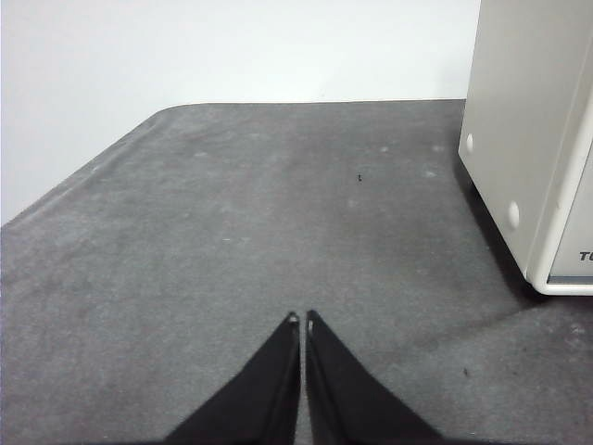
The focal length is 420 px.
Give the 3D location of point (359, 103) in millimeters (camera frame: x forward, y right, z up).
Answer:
(695, 93, 198)

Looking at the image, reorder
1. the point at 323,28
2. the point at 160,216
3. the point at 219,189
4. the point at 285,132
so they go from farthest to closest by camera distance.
the point at 323,28 → the point at 285,132 → the point at 219,189 → the point at 160,216

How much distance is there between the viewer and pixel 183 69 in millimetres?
701

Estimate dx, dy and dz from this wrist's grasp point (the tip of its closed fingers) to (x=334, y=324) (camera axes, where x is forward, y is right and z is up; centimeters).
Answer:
(15.2, 2.1, -4.2)

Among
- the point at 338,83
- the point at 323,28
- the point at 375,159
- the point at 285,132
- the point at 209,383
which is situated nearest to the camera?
the point at 209,383

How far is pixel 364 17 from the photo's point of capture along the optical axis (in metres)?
0.638

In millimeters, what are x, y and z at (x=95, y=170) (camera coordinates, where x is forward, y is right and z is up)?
(528, -259, 66)

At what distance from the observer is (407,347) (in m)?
0.265

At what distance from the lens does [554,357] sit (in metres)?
0.252

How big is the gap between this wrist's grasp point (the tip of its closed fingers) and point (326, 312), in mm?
166

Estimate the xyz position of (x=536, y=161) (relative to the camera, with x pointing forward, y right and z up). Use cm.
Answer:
(24.8, 13.6, 3.6)

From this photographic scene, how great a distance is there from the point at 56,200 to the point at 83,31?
0.362 m

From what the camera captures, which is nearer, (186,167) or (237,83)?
(186,167)

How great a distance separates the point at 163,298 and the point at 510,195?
259 millimetres

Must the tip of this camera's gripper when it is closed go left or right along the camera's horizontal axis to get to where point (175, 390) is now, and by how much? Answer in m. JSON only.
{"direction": "left", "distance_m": 0.075}

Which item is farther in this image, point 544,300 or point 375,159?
point 375,159

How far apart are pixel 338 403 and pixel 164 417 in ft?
0.639

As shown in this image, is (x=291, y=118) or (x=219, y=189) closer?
(x=219, y=189)

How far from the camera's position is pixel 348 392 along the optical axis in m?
0.077

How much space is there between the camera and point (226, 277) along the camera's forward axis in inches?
13.13

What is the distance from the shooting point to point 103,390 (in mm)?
251

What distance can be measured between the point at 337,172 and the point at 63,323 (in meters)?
0.306

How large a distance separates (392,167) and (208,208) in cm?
21.3

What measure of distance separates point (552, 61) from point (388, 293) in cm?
17.5

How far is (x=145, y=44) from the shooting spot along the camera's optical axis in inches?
26.82

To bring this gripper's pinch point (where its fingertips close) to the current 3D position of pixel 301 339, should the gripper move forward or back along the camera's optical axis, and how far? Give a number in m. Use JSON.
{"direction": "forward", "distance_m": 0.105}

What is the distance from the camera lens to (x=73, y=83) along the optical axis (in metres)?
0.718
